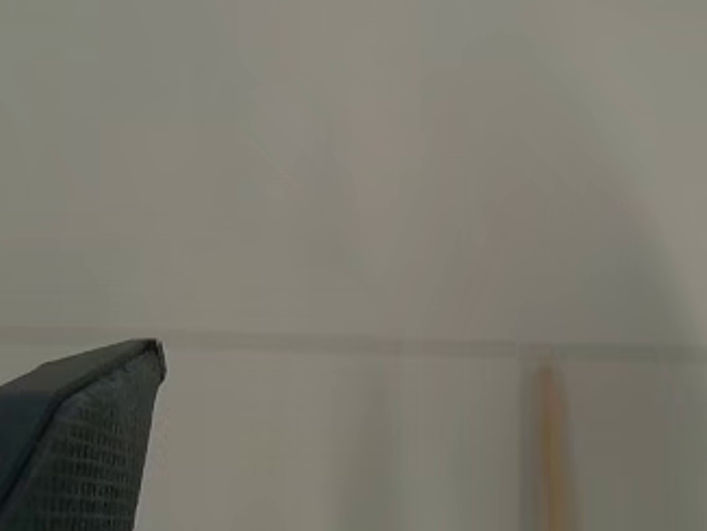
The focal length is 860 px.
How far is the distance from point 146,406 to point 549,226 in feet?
0.616

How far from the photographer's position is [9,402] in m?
0.074

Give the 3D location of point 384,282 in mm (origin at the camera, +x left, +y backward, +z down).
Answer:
(-9, -255, 5)

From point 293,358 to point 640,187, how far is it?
0.121 metres

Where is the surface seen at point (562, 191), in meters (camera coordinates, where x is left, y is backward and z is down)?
(-0.066, -0.270, -0.023)

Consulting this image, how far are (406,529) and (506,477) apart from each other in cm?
2.9

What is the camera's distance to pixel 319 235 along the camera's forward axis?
0.875 feet

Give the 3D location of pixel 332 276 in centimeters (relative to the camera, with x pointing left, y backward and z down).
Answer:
(0.6, -25.8, 0.4)

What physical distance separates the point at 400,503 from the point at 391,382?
0.035m

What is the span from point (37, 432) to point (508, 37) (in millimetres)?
270

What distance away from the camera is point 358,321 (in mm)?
248

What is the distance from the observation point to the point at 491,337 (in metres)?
0.242

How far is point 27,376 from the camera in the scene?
0.269ft

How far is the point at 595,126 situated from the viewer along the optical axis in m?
0.284

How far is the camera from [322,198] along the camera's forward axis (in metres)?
0.275

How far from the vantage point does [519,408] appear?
229 millimetres

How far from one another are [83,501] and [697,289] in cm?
20.9

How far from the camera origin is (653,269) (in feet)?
0.822
